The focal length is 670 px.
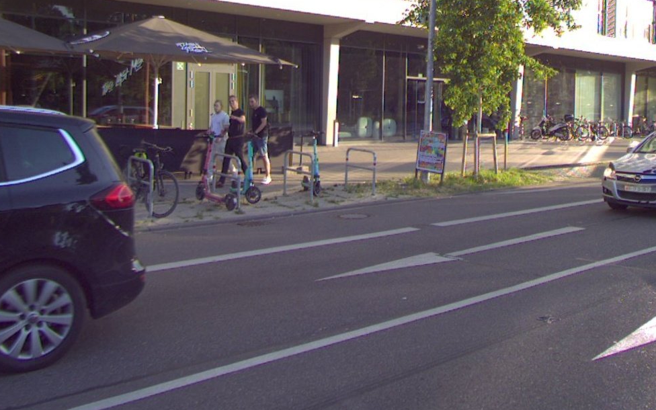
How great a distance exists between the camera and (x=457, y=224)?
9792mm

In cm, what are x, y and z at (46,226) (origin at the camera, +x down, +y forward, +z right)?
(12, 424, -173)

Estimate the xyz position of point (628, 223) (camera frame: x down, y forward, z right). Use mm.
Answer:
(259, 9669, 4413)

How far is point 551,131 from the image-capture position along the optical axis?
30949 millimetres

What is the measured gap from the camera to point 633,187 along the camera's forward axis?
10.8 metres

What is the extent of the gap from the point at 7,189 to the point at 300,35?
1953 centimetres

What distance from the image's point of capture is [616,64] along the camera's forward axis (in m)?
36.9

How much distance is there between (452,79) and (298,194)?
463cm

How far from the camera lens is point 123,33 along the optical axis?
14.2m

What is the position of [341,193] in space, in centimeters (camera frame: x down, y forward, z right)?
(-23, 1308, 29)

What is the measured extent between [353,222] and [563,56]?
27.2 m

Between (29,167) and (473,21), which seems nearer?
(29,167)

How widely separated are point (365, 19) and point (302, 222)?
13289 millimetres

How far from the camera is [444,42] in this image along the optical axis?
1460cm

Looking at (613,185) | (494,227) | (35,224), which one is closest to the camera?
(35,224)

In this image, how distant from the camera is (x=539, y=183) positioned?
15692 mm

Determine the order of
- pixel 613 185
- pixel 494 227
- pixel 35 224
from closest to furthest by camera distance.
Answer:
pixel 35 224 → pixel 494 227 → pixel 613 185

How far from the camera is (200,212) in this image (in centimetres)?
1075

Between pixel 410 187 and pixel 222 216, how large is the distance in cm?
487

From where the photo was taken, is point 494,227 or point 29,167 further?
point 494,227

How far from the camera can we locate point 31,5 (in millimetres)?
17401

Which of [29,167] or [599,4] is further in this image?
[599,4]

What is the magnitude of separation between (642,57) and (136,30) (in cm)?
3133
